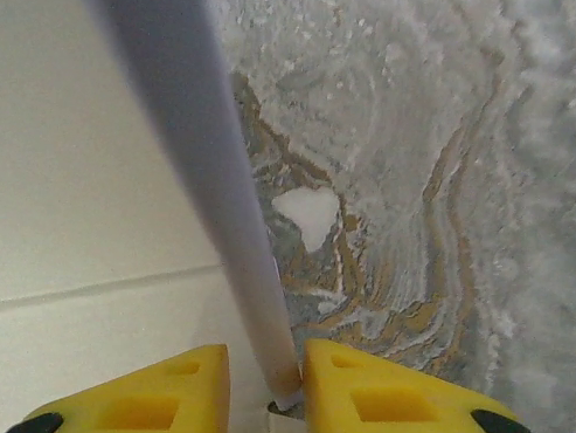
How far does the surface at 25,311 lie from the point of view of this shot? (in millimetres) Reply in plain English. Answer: The camera sees the surface at 25,311 at a depth of 128 mm.
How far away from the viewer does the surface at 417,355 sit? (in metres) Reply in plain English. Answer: The surface at 417,355 sits 0.112 m from the camera.
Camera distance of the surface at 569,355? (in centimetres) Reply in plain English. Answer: Relative to the camera, the surface at 569,355 sits at a depth of 11.0 cm.
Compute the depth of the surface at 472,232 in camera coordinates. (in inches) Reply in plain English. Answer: The z-distance from the camera to the surface at 472,232 is 5.0 in.
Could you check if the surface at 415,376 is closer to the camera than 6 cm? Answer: no
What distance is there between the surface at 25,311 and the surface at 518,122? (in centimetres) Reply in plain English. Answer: Measured point to point, the surface at 25,311 and the surface at 518,122 are 16.0 cm apart.
